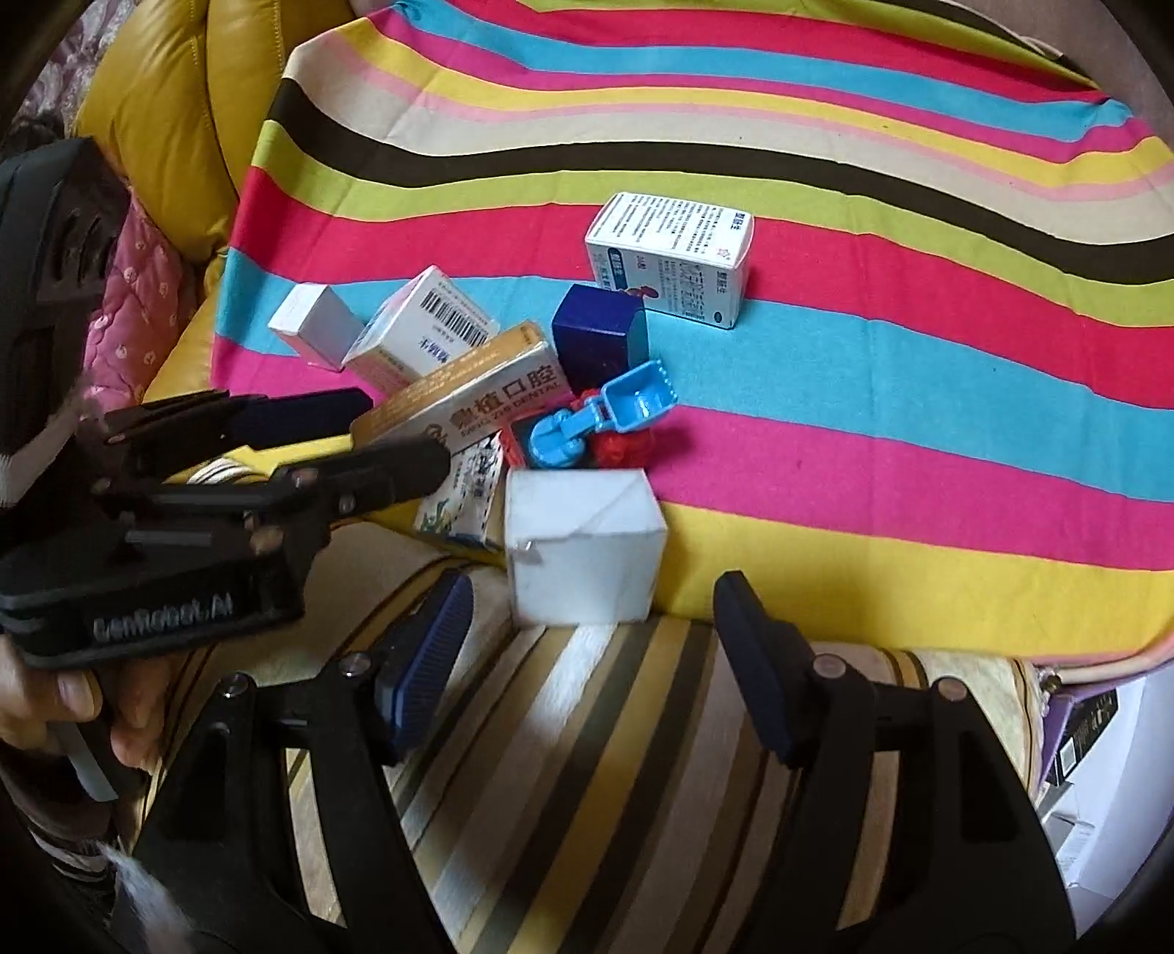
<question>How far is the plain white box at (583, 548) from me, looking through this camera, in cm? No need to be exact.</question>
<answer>Approximately 12 centimetres</answer>
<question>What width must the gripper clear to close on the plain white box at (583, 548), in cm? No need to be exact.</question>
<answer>Approximately 4 centimetres</answer>
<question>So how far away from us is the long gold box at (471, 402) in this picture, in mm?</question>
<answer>Approximately 146 millimetres</answer>
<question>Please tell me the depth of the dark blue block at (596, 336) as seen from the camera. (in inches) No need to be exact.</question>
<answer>Approximately 6 inches</answer>
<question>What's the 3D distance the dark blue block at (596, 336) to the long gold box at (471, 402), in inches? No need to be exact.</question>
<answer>Approximately 2 inches</answer>
